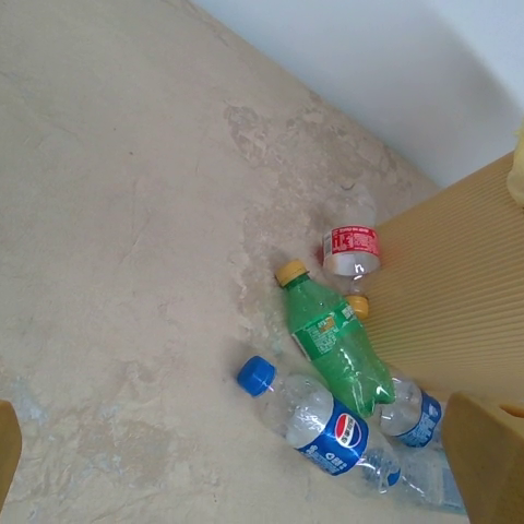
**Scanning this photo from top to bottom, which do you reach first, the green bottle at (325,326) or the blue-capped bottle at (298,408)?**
the green bottle

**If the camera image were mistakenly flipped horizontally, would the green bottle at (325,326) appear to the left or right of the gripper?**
left

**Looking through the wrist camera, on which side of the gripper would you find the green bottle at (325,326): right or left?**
right

